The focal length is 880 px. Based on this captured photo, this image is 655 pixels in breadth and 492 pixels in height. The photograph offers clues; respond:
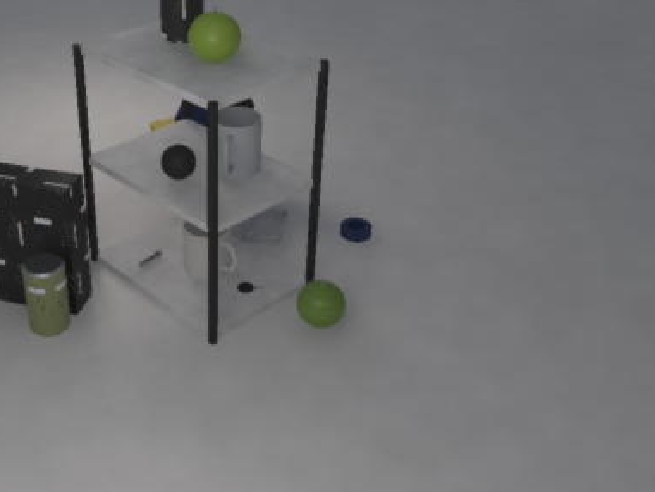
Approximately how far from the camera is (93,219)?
1.49 m

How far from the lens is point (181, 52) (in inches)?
51.78

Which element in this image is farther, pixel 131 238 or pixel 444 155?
pixel 444 155

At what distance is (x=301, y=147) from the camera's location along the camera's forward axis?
197.7cm

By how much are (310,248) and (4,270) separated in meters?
0.51

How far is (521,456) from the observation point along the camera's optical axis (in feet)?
4.05

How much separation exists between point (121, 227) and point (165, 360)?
40.1 cm

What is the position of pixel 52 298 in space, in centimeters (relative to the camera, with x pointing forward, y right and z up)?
(131.2, -42.2, -8.2)

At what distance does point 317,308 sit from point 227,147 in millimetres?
287

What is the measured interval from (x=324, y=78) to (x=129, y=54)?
11.67 inches

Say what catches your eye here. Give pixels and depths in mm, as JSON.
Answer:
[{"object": "tray", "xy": [265, 227], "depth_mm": 1670}, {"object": "can", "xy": [47, 295], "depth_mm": 1304}, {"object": "ball", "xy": [177, 162], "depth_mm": 1344}]

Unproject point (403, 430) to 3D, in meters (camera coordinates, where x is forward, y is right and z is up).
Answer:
(1.252, 0.101, -0.254)

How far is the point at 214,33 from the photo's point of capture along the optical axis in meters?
1.24

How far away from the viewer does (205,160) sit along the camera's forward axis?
1442 millimetres

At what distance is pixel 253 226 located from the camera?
1.67 metres

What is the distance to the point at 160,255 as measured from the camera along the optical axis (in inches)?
60.55
